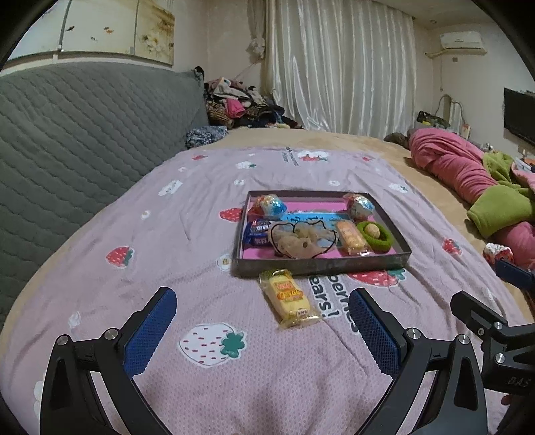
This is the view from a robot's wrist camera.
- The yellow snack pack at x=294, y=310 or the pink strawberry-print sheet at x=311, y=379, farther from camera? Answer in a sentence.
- That's the yellow snack pack.
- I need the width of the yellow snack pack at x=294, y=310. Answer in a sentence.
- That'd be about 0.044 m.
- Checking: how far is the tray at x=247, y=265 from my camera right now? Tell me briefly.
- Somewhere near 0.305 m.
